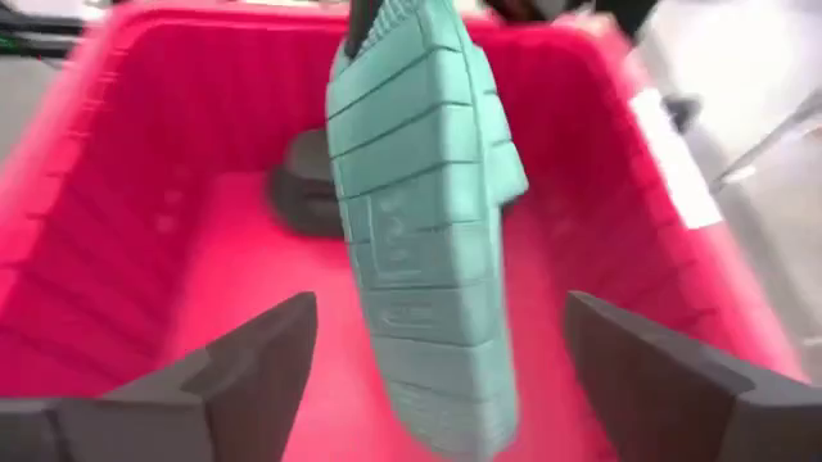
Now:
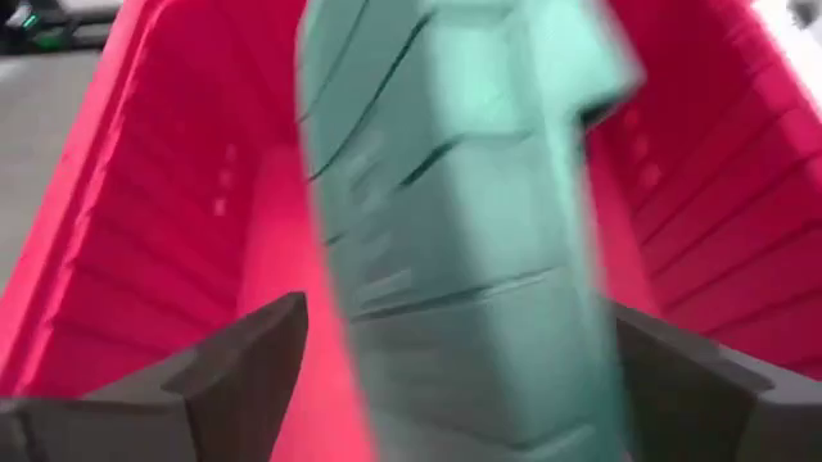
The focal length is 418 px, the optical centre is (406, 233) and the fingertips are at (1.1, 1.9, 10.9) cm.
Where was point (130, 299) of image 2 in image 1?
[69, 308]
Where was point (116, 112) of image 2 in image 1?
[77, 126]
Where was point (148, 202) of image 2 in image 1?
[98, 214]
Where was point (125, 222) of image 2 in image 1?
[74, 232]
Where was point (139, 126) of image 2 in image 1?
[100, 143]
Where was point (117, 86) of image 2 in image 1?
[81, 101]
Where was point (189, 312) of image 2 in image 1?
[126, 322]
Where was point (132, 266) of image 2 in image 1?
[76, 275]
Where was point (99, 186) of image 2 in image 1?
[53, 195]
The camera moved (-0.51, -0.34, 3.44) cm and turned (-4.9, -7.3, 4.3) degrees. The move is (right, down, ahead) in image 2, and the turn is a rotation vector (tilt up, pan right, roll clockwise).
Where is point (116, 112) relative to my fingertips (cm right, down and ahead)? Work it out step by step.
Same point in image 1: (77, 126)
Lens distortion: small
With the camera's turn undone = (77, 126) rotated by (4.9, 7.3, -4.3) degrees = (142, 120)
Disparity in x = 142 - 116 = 26 px
Pixels from centre = 142 - 406 = -264 px
Depth = (focal length * move right - pixels from centre * move ahead) / disparity = (418 * (-0.51) - (-264) * 3.44) / 26 = (-213.18 - (-908.16)) / 26 = 694.98 / 26 = 26.7 cm
Right of the camera ~ -18.8 cm
Down from the camera ~ -7.8 cm
Offset = (right, down, depth) - fingertips = (-18.8, -7.8, 26.7) - (1.1, 1.9, 10.9) = (-19.9, -9.7, 15.8) cm
If I closed now, would that point be between the fingertips? no
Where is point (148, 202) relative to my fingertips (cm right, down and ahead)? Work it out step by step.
Same point in image 1: (98, 214)
Lens distortion: small
With the camera's turn undone = (98, 214) rotated by (4.9, 7.3, -4.3) degrees = (170, 200)
Disparity in x = 170 - 148 = 22 px
Pixels from centre = 170 - 406 = -236 px
Depth = (focal length * move right - pixels from centre * move ahead) / disparity = (418 * (-0.51) - (-236) * 3.44) / 22 = (-213.18 - (-811.84)) / 22 = 598.66 / 22 = 27.2 cm
Right of the camera ~ -17.0 cm
Down from the camera ~ -2.0 cm
Offset = (right, down, depth) - fingertips = (-17.0, -2.0, 27.2) - (1.1, 1.9, 10.9) = (-18.1, -3.9, 16.3) cm
If I closed now, would that point be between the fingertips? no
